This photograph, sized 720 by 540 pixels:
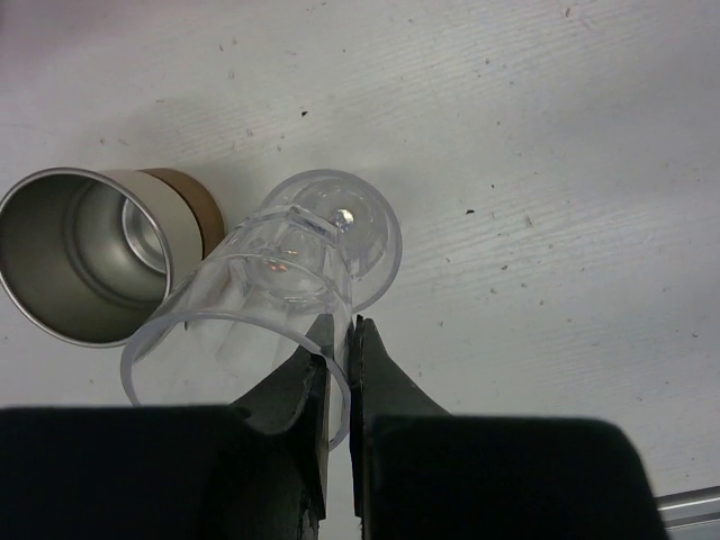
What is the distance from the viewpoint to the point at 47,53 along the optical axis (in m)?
0.238

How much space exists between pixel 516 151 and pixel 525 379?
14.1cm

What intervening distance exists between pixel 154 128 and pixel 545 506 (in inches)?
10.63

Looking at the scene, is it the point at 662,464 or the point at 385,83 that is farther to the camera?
the point at 662,464

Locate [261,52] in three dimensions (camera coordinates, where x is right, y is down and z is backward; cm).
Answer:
(-5.6, -11.7, -23.1)

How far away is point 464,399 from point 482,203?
0.127 meters

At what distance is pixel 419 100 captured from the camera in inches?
9.18

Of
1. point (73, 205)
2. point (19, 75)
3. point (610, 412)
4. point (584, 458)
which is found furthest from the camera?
point (610, 412)

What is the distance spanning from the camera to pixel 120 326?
210mm

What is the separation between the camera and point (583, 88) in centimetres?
22.6

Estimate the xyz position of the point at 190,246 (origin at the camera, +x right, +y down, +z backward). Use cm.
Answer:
(-8.3, -1.3, -20.7)

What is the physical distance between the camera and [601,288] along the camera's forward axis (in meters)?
0.257

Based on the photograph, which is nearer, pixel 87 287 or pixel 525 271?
pixel 87 287

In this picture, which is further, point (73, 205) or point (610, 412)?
point (610, 412)

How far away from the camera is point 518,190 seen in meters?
0.243

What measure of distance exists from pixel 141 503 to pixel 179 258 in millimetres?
169

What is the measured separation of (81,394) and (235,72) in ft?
0.794

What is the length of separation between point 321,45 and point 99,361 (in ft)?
0.812

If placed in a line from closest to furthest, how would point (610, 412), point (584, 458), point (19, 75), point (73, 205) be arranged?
point (584, 458), point (73, 205), point (19, 75), point (610, 412)

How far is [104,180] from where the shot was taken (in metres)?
0.172

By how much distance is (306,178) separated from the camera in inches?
9.77

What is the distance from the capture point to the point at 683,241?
0.245 m

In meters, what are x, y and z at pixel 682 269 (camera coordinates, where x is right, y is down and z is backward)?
(0.182, -0.002, -0.250)
